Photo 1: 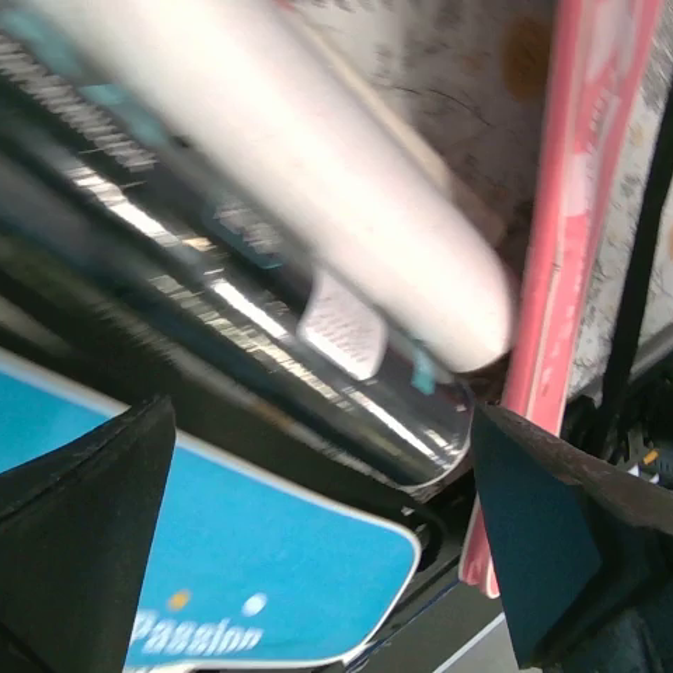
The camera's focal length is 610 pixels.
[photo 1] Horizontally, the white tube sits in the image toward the left.
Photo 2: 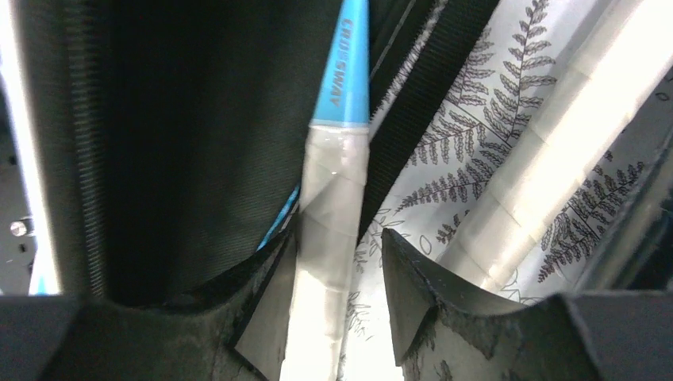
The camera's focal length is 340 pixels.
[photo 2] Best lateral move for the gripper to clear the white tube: left.
